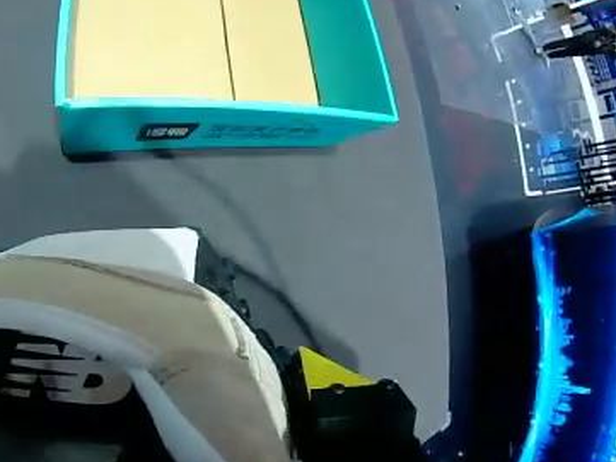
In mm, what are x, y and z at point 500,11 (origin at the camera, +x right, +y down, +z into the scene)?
(2671, -2874, 3682)

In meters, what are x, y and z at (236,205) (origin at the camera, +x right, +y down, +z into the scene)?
(-0.088, -0.032, 0.441)

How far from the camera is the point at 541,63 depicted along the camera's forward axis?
4204mm

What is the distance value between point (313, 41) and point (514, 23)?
17.223 feet

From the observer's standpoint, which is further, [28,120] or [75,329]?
[28,120]

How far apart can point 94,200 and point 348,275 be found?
0.366 metres

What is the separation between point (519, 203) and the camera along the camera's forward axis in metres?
2.969

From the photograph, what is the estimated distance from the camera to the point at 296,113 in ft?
1.108

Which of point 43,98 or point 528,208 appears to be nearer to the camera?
point 43,98

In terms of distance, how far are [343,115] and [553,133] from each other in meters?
5.253

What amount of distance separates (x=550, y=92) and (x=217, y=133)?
567.7 cm

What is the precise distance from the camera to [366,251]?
56.5cm

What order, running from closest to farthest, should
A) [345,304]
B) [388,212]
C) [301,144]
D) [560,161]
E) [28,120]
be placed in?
[28,120] → [301,144] → [345,304] → [388,212] → [560,161]

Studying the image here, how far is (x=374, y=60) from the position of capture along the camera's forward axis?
423 millimetres

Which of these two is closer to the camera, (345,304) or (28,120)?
(28,120)

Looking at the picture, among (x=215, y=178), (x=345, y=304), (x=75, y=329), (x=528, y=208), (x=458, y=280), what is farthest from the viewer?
(x=528, y=208)

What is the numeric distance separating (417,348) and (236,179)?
453 millimetres

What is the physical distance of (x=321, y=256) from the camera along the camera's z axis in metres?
0.513

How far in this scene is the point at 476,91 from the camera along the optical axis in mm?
2691

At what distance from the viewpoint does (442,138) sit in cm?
222.2

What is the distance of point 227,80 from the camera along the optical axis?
43.6 centimetres

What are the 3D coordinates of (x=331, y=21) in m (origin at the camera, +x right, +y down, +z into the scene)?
(0.042, -0.308, 0.470)

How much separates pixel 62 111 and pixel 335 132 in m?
0.309
